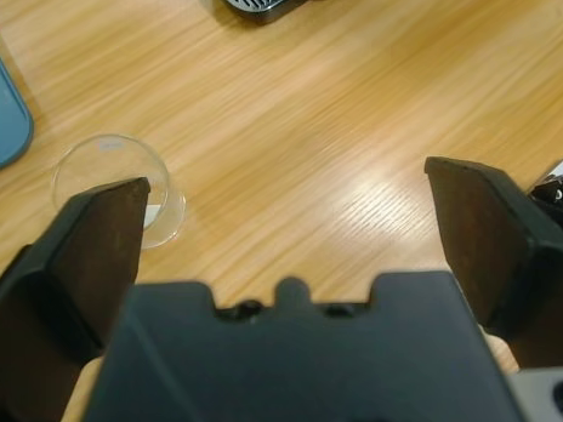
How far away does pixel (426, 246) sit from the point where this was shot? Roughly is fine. About 33 centimetres.
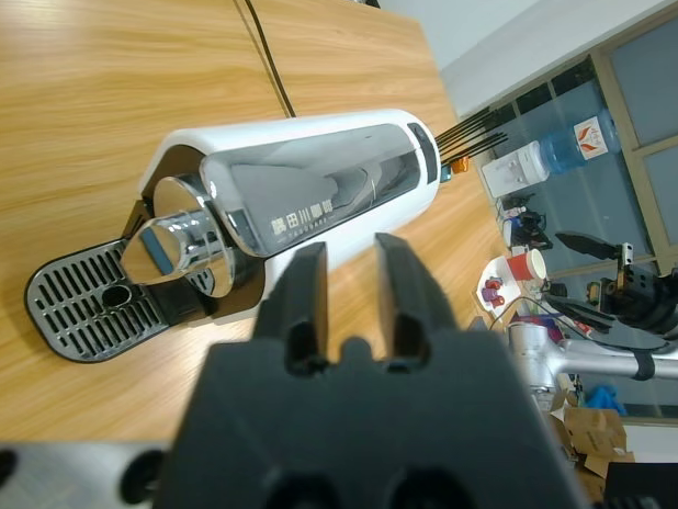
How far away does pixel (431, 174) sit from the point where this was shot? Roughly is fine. About 26 centimetres.
